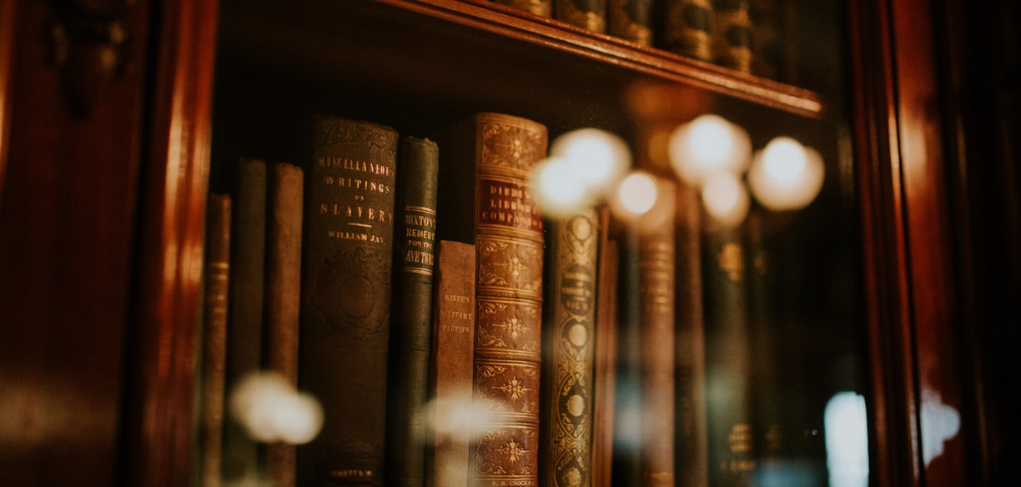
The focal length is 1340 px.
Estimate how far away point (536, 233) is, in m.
0.911
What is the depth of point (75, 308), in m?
0.701
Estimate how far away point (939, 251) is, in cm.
98.1
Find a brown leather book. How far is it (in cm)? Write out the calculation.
Position in the image: (244, 305)
Endpoints: (238, 480), (250, 158)
Apparent size = sqrt((250 - 238)^2 + (480 - 158)^2) = 322 px
True size: about 19.0 cm
Distance from the camera = focal length * true size / apparent size = 1340 * 19.0 / 322 = 79.1 cm
